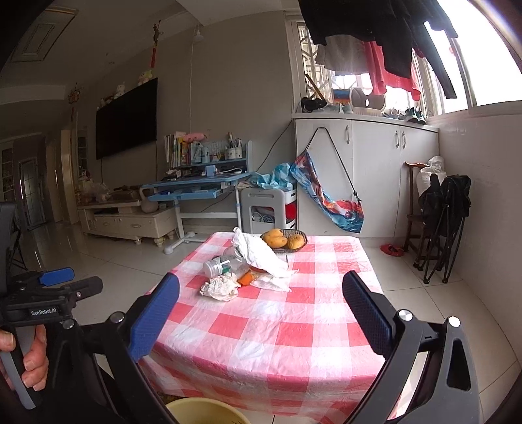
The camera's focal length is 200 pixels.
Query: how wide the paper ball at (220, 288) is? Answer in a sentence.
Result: It measures about 0.05 meters.
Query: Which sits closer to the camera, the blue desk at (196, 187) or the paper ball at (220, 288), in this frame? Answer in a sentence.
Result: The paper ball is in front.
